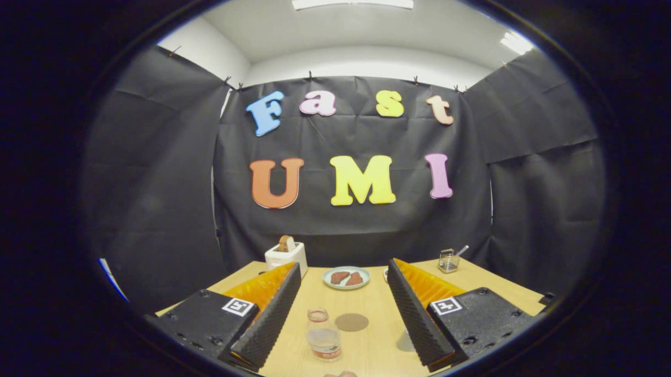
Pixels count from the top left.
the plate located at <345, 285> distance from lens	62cm.
the round brown coaster located at <351, 322> depth value	38cm.
larger camera distance pixel <235, 310> or the white toaster located at <286, 257>	The white toaster located at <286, 257>.
farther from lens, pixel <225, 178> or pixel <348, 274>	Pixel <225, 178>.
viewer distance to pixel <424, 186>	93cm.
